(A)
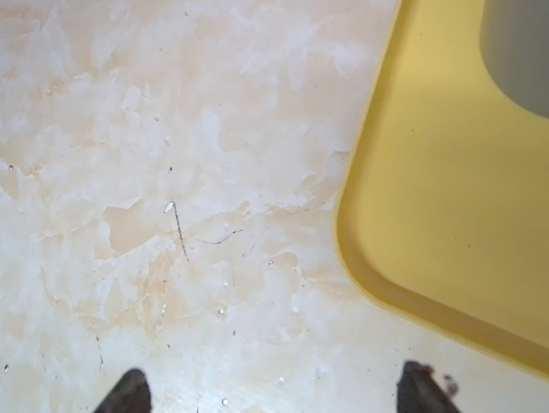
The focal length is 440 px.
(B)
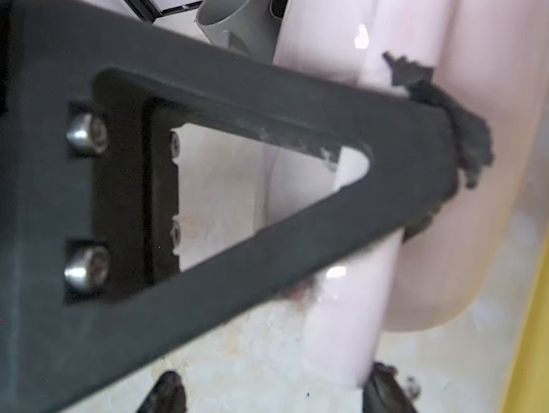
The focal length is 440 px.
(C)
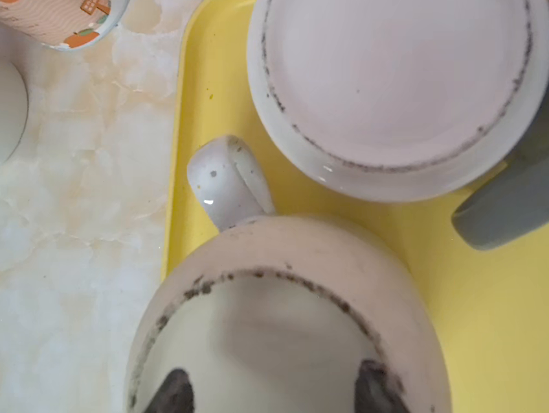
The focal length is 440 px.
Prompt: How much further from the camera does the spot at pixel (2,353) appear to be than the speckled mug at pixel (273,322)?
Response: 13.4cm farther.

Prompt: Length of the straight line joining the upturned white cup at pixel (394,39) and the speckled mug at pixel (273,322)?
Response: Best guess: 7.3cm.

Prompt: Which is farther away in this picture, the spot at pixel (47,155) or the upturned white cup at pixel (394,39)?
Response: the spot at pixel (47,155)

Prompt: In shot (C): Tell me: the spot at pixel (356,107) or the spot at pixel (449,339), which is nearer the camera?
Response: The spot at pixel (356,107) is closer.

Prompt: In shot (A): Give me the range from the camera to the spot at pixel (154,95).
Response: Roughly 27.6cm.

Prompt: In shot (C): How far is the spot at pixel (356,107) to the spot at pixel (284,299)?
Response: Just about 4.9cm.

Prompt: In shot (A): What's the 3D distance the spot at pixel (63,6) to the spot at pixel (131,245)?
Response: Roughly 19.1cm.

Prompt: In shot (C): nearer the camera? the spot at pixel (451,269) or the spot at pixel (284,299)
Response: The nearer one is the spot at pixel (284,299).

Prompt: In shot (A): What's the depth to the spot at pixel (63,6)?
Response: Around 32.0cm.

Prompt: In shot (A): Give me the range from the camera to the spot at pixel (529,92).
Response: 18.0cm.

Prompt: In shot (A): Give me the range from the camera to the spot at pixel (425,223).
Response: Around 20.5cm.

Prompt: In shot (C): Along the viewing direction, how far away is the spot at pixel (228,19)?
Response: Approximately 20.4cm.

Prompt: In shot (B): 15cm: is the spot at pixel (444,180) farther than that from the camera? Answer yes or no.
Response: no

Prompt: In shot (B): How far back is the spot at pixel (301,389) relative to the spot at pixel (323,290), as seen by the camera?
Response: Just about 22.3cm.

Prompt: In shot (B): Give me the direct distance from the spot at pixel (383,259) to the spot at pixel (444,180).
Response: Roughly 1.8cm in a straight line.

